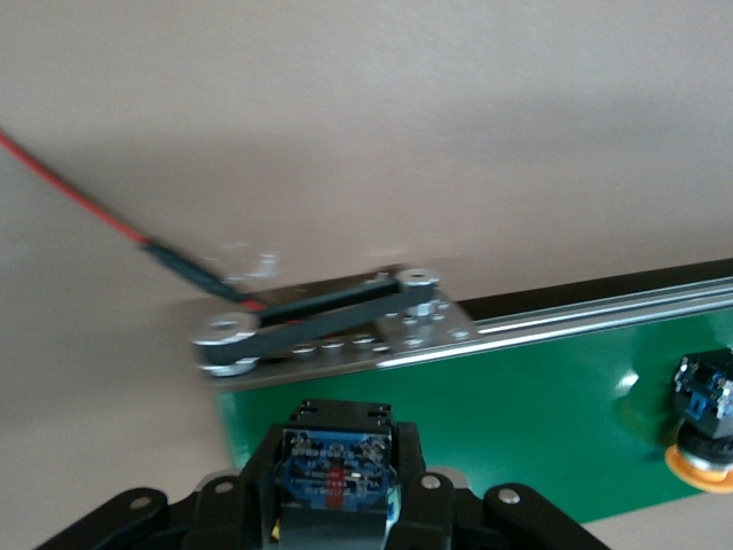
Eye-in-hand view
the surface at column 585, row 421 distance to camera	25.5 centimetres.
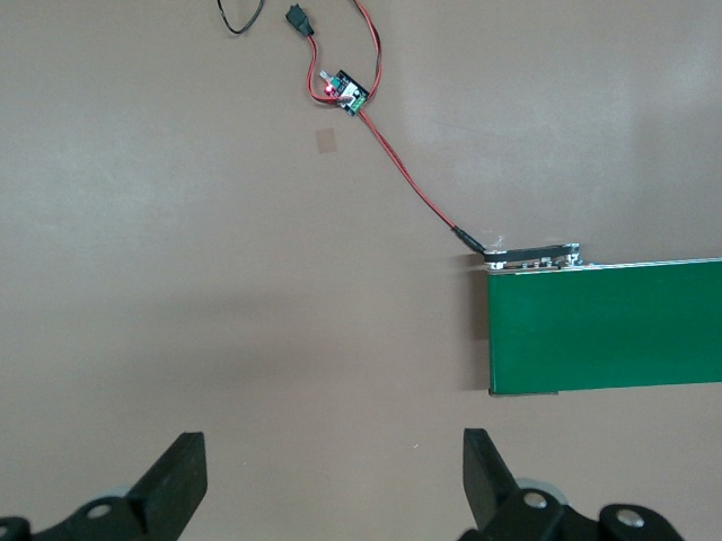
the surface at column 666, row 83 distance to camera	53.7 centimetres.
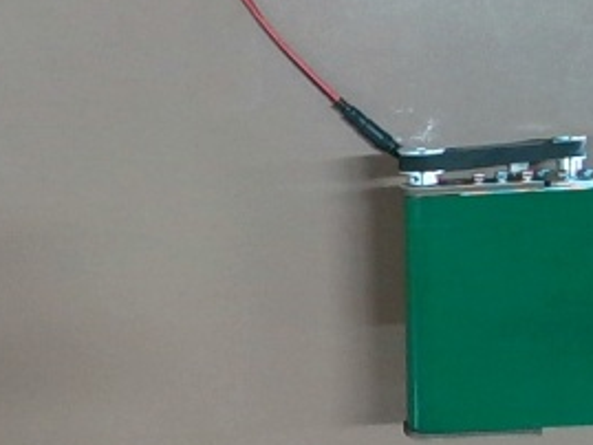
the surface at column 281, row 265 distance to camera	59.2 centimetres.
